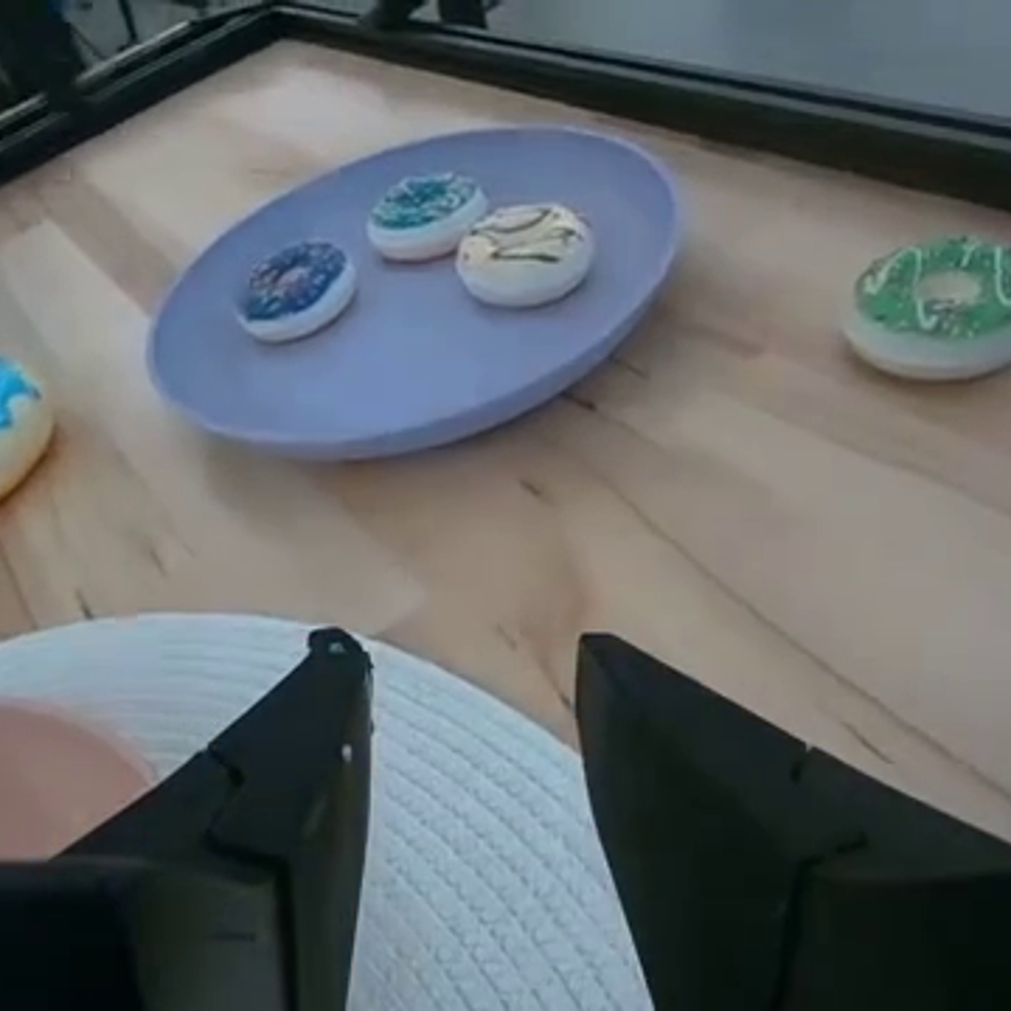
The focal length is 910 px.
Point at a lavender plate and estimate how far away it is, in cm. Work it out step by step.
Position in the image: (431, 363)
Opposite edges: (156, 383), (681, 208)
Apparent span = sqrt((681 - 156)**2 + (383 - 208)**2) = 553 px
Real span ~ 19.6 cm
Distance from the camera = focal length * real span / apparent span = 910 * 19.6 / 553 = 32.3 cm
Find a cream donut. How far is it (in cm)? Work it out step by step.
Position in the image: (526, 248)
Opposite edges: (459, 256), (591, 256)
Apparent span = 591 - 459 = 132 px
Real span ~ 4.7 cm
Distance from the camera = focal length * real span / apparent span = 910 * 4.7 / 132 = 32.4 cm
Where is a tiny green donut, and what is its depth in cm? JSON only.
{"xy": [900, 307], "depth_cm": 25.9}
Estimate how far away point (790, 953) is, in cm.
6.1
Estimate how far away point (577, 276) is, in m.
0.321
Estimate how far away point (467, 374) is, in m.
0.309
